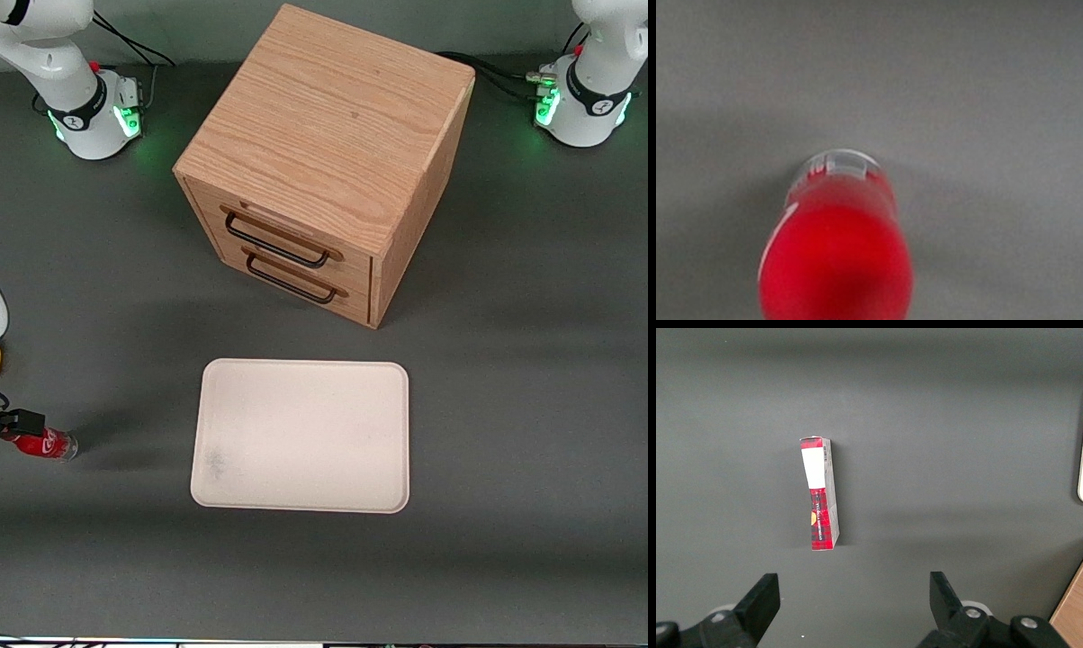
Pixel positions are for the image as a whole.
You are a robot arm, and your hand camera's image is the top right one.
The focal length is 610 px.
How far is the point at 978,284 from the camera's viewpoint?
311 millimetres

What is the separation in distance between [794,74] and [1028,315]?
17.1 centimetres

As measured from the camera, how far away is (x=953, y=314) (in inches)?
12.33

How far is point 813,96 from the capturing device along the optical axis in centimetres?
29.0

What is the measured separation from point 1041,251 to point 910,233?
6.7 centimetres

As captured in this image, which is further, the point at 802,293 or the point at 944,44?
the point at 944,44

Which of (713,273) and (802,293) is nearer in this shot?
(802,293)

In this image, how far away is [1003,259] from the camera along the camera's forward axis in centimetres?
30.9

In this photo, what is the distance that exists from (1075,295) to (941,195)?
8.8 cm

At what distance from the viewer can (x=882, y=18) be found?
0.937 feet

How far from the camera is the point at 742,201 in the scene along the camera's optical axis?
11.71 inches

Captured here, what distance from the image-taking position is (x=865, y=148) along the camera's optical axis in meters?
0.296

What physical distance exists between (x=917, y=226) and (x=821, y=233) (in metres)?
0.135

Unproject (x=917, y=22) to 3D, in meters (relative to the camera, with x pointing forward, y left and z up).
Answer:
(0.287, -0.022, 0.065)

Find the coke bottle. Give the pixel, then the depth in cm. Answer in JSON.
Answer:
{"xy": [832, 306], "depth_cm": 15.4}

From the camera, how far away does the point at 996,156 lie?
30.0 centimetres

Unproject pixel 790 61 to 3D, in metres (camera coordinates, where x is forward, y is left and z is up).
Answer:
(0.287, 0.038, 0.047)

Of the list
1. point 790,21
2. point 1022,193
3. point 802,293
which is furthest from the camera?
point 1022,193
